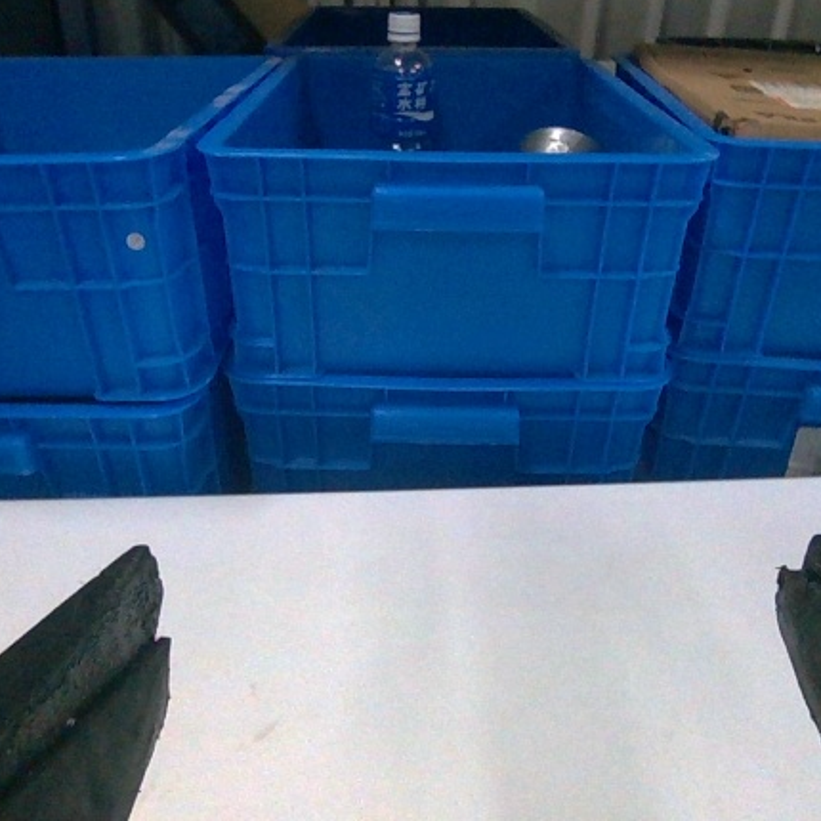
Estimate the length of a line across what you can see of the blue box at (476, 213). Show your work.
Physical span ≈ 28.8 cm
Edge pixels: (224, 213), (692, 213)
Span in the image = 692 - 224 = 468 px
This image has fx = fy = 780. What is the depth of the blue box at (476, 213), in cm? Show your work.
Depth = focal length * physical span / span in the image = 780 * 28.8 / 468 = 48.0 cm
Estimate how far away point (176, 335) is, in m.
0.478
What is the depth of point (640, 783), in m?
0.337
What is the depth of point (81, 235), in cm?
44.0
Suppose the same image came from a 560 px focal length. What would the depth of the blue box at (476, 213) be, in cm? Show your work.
Depth = focal length * physical span / span in the image = 560 * 28.8 / 468 = 34.5 cm
